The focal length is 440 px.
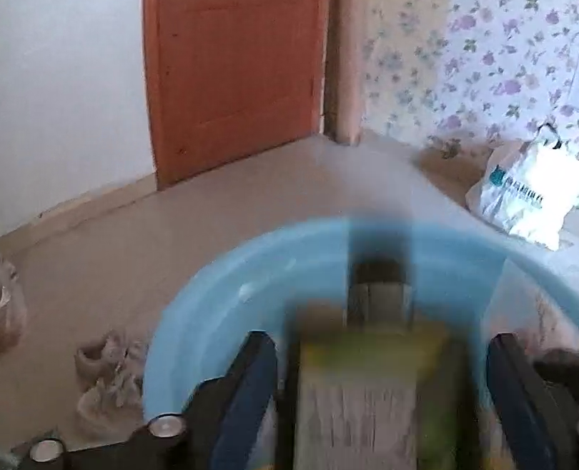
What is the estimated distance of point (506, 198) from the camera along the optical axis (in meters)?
1.33

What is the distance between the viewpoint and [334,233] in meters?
0.30

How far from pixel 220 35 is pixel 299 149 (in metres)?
0.66

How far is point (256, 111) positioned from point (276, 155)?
217 millimetres

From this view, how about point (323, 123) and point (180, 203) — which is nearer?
point (180, 203)

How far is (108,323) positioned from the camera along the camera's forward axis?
3.608ft

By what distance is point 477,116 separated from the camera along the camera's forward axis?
1.56m

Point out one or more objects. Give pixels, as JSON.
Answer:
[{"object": "blurred packet label", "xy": [355, 450]}]

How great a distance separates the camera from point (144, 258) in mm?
1327

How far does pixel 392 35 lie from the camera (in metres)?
1.72

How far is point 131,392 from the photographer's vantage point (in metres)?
0.79

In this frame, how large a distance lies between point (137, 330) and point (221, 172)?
0.87m

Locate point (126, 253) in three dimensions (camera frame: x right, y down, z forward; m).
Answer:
(-0.530, 0.059, 1.350)

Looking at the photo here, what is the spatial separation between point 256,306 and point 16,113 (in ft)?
4.32

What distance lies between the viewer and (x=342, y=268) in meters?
0.31

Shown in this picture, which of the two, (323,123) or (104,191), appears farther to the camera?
(323,123)

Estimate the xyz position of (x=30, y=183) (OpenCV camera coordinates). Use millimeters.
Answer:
(-898, -166, 1309)
